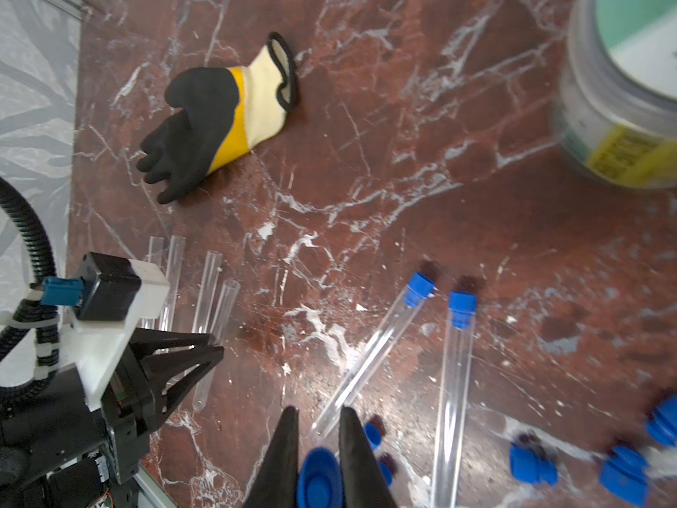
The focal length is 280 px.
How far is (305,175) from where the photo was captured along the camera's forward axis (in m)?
0.255

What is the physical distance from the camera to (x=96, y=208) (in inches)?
18.39

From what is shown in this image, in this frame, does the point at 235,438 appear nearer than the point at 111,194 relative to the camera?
Yes

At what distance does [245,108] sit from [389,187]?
0.548 feet

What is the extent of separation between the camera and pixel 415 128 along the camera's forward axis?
0.209 m

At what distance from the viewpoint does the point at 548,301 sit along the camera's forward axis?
6.81 inches

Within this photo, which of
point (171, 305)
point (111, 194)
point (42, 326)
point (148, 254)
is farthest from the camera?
point (111, 194)

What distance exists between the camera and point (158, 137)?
1.067 feet

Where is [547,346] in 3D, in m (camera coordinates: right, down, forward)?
(0.119, 0.049, 0.173)

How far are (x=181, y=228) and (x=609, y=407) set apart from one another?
1.318 feet

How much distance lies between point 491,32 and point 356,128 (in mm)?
100

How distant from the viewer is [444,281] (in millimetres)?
199

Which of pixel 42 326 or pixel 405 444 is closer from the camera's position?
pixel 42 326

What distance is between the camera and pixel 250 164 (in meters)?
0.288

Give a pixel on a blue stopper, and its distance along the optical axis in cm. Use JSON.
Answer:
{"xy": [319, 476], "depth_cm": 7.7}

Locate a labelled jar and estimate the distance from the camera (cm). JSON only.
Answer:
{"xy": [645, 88], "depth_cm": 9.4}

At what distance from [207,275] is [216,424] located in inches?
6.13

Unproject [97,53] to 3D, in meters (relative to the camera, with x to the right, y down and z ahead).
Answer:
(-0.428, -0.331, 0.475)

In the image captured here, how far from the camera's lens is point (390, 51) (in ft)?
0.719
